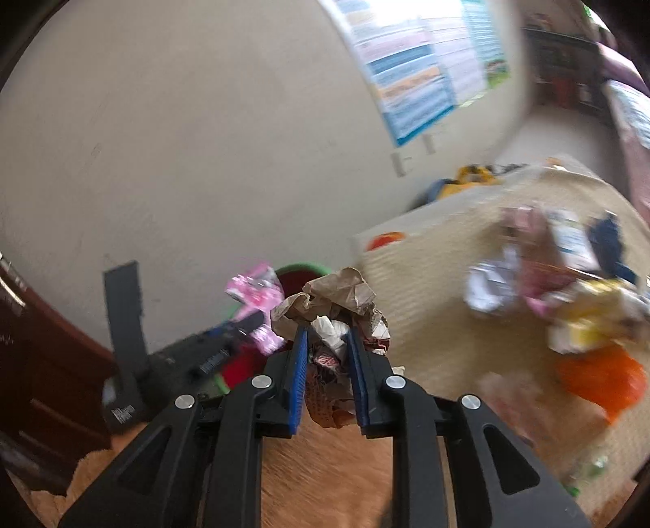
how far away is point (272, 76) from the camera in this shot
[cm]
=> 41.9
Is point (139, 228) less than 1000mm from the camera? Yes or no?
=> Yes.
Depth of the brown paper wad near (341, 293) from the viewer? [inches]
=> 5.0
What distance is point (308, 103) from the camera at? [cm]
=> 49.4
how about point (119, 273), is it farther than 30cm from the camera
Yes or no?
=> No.
